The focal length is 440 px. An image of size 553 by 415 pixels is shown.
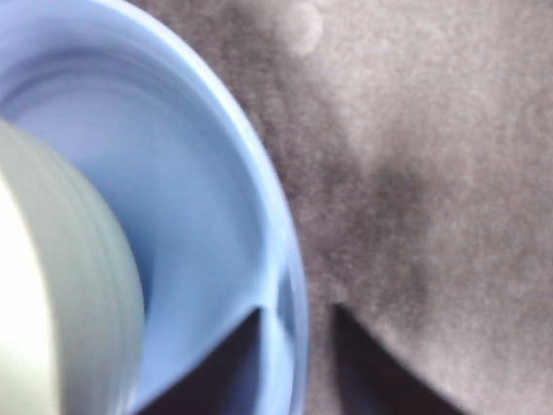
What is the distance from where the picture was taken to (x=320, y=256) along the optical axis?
0.438 feet

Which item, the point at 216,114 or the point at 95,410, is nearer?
the point at 95,410

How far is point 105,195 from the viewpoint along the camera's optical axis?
154mm

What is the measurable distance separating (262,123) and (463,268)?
0.074 metres

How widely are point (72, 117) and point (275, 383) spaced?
0.111m

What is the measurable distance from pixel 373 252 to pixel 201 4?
0.099m

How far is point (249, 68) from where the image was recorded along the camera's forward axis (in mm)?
142

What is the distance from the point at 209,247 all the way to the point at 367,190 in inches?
2.02

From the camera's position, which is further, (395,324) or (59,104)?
(59,104)

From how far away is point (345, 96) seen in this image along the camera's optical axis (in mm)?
129

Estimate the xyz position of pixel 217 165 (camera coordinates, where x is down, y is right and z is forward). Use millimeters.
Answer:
(-12, -17, 129)

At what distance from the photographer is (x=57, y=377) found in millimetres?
88

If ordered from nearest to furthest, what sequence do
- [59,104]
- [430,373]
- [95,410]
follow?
[95,410], [430,373], [59,104]

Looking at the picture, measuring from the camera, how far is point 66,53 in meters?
0.146

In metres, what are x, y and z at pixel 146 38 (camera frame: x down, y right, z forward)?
(-0.048, -0.037, 0.128)

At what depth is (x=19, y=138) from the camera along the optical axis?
10.8 cm

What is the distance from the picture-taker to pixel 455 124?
11.8cm

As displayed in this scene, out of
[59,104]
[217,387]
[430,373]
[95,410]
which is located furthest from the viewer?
[59,104]

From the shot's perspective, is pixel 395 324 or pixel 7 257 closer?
pixel 7 257

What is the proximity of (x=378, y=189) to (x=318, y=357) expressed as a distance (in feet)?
0.180

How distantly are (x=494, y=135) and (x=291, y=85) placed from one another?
0.060 meters

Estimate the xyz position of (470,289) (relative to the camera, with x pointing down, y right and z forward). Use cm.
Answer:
(2.2, 5.3, 11.7)

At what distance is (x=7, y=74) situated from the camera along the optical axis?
155 millimetres
